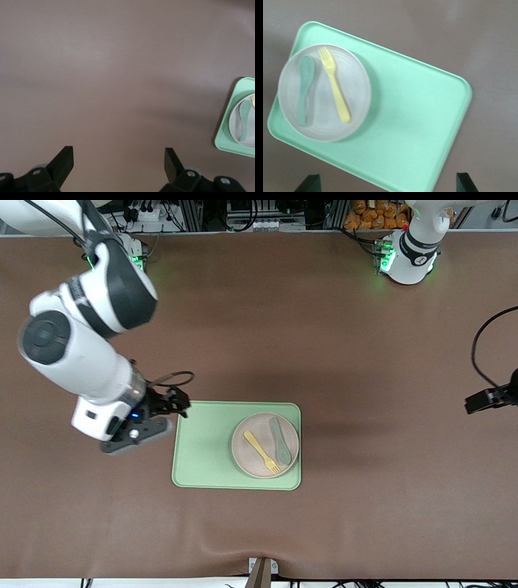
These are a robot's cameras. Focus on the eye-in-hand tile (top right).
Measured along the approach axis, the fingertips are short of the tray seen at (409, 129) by 0.30m.
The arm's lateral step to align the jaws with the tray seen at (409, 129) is 0.02m to the right.
